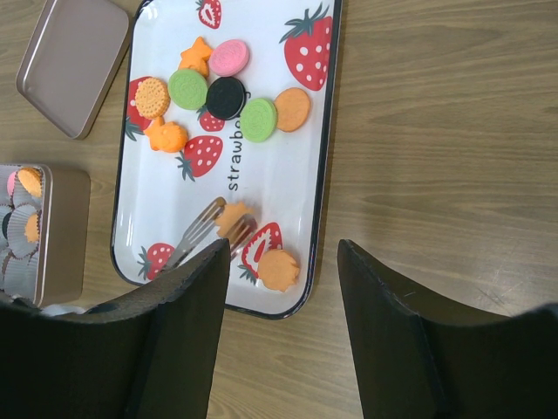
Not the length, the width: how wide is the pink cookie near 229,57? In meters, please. Approximately 0.05m
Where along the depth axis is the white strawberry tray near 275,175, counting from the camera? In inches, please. Approximately 14in
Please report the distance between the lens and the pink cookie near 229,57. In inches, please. Approximately 14in
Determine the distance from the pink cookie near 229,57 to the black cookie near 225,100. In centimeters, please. Approximately 5cm
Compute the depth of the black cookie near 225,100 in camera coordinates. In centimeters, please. Approximately 36cm
